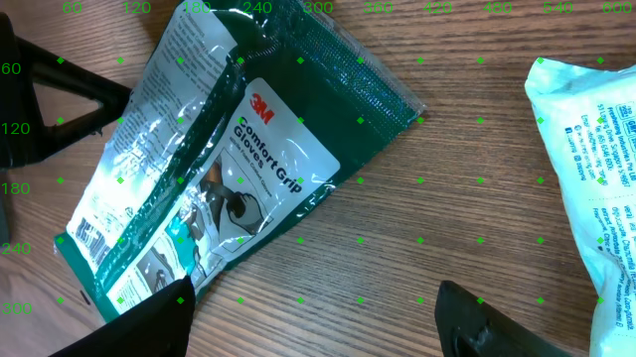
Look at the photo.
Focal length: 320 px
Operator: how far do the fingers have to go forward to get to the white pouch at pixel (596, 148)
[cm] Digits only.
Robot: 1.7
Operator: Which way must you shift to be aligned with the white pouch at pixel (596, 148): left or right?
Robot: right
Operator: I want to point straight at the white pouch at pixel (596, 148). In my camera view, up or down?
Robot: up
